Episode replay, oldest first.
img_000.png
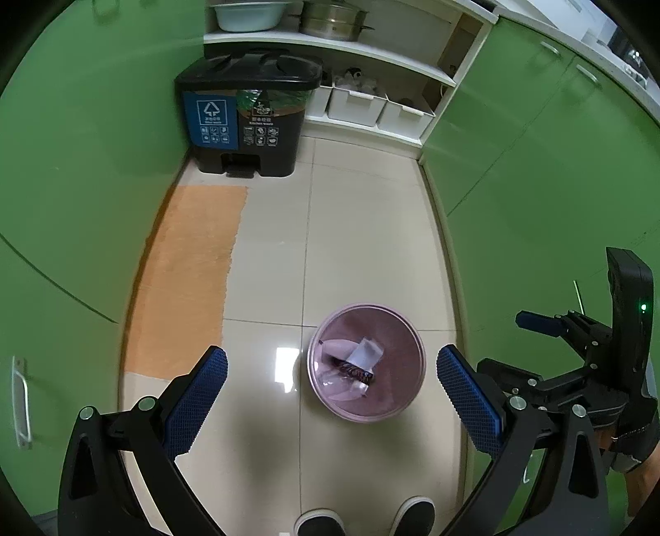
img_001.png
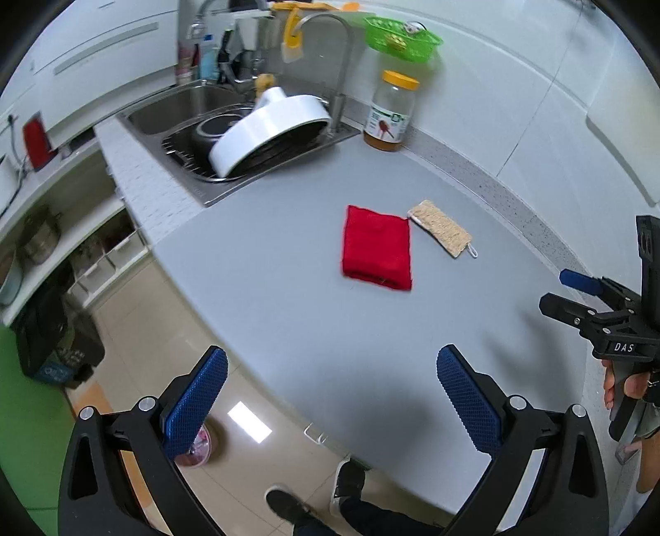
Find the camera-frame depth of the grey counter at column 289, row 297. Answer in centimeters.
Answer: 27.5
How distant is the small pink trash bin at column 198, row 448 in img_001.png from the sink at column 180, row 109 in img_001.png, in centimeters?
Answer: 130.5
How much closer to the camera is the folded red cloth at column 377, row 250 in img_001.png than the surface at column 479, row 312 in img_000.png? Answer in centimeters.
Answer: 28.0
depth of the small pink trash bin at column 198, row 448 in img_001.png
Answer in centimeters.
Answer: 72.7
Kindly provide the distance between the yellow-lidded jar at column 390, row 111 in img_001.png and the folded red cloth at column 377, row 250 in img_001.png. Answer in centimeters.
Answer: 30.5
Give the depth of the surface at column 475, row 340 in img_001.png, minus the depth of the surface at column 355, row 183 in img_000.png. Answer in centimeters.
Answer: -57.9
